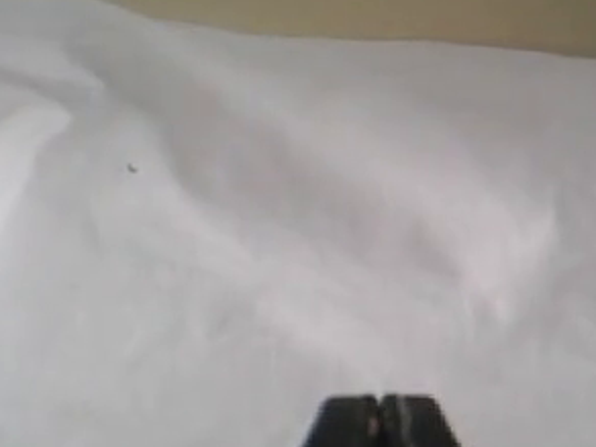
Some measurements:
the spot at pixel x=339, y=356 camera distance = 294 millimeters
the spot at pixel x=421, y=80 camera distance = 366 millimeters
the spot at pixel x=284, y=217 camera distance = 322 millimeters
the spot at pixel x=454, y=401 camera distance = 290 millimeters
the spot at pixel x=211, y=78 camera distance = 353 millimeters
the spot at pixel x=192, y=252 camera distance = 311 millimeters
